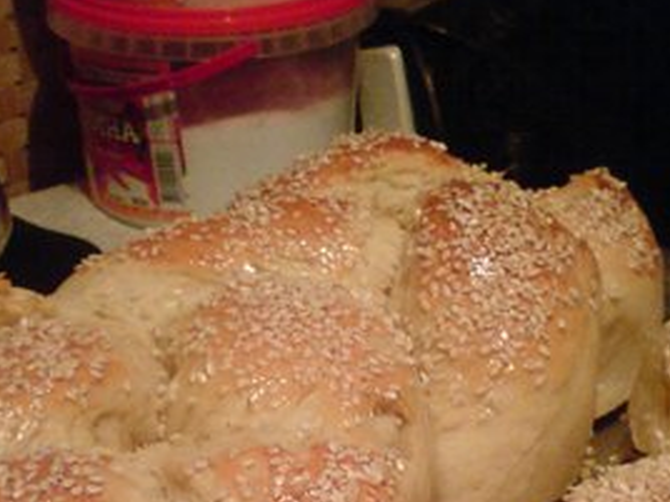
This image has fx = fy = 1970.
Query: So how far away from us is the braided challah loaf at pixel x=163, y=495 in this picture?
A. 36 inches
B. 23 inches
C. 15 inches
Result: B
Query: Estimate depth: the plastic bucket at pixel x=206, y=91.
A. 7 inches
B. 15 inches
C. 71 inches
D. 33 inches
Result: D
